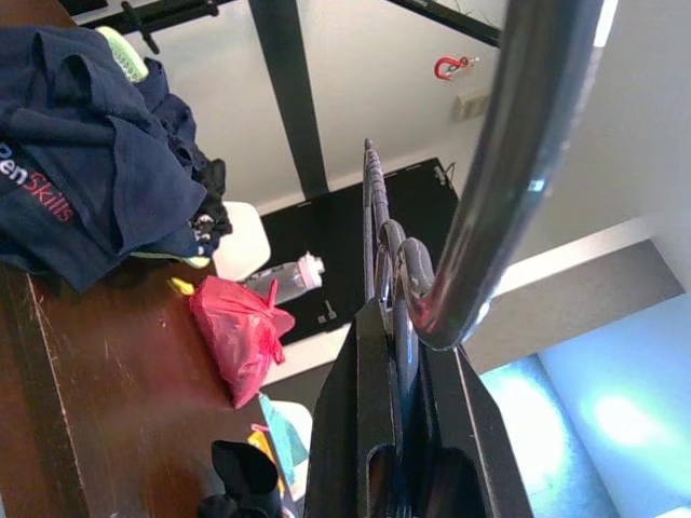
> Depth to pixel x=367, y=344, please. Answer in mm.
That's 79 mm.
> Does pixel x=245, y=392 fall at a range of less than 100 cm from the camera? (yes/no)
yes
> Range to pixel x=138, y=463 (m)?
Depth: 0.382 m.
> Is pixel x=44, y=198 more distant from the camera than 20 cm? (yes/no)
yes
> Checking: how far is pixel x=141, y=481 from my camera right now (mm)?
The camera is 378 mm from pixel x=141, y=481.
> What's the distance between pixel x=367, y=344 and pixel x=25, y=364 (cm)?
Close to 39.5 cm.
